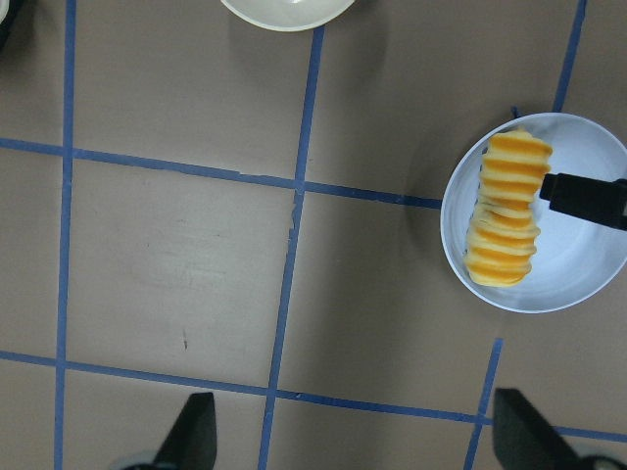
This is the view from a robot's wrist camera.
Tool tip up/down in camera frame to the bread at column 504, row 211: Up.
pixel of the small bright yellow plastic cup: Small bright yellow plastic cup not found.
